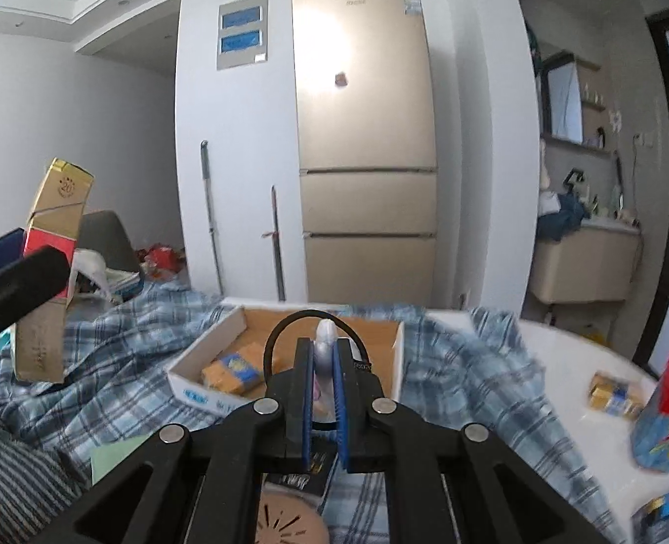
Input: Find the real distance, not the image one, between the point at <367, 504> and the point at <168, 150>.
Output: roughly 3.95 metres
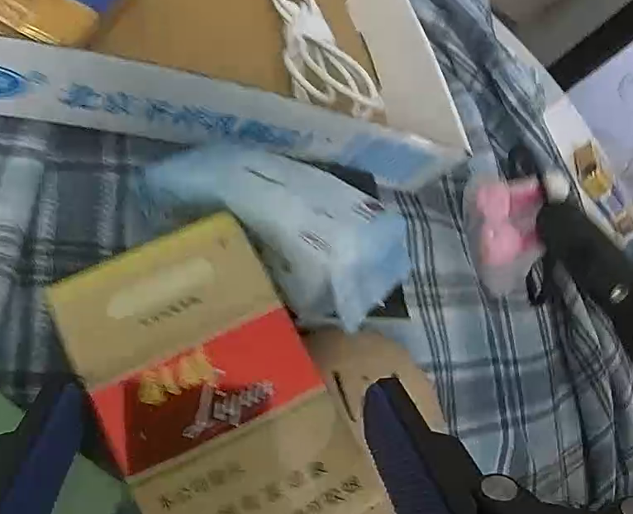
Input: Find the real distance, not the image one, between the point at <570, 8> and the point at <321, 148>.
Output: roughly 2.05 metres
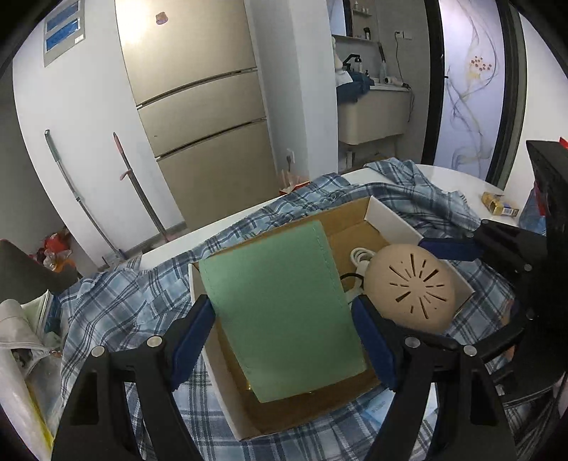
Input: Find the real distance, not the image one, between the point at <345, 167> and the point at <350, 369>.
Output: roughly 2.03 metres
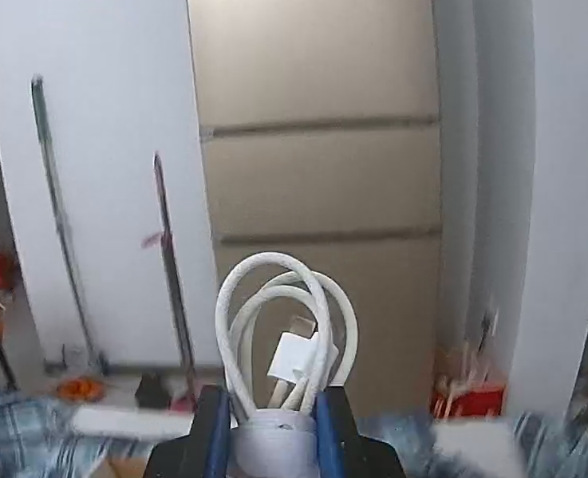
Input: Find the real distance, not the image one, between the point at <345, 184> and the point at <120, 464>.
Output: roughly 0.80 metres
